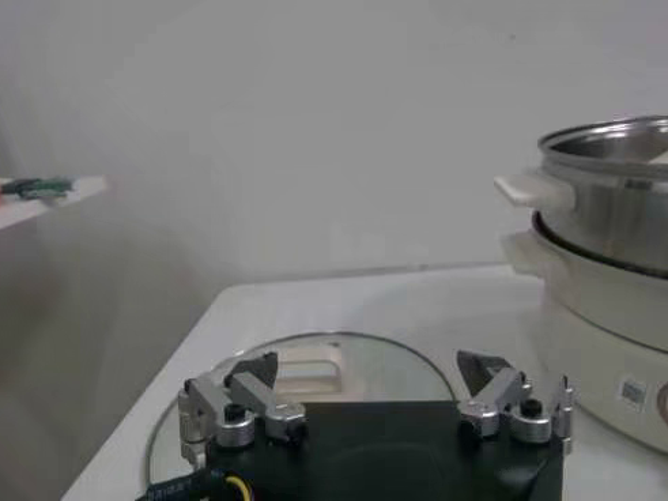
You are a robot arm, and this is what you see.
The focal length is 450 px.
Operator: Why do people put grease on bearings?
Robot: Grease cuts friction and wear so the bearing runs smoothly and lasts longer.
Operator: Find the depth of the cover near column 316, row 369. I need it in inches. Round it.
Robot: 16 inches
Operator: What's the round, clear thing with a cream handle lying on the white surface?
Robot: A glass lid
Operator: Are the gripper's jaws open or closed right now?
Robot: Open
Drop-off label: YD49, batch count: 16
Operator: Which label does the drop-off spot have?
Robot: The drop-off spot is labelled YD49.
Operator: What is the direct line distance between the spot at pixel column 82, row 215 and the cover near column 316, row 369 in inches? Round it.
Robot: 22 inches
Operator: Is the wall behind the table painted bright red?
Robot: No, it's plain grey-white
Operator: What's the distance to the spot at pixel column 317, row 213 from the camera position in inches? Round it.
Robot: 27 inches
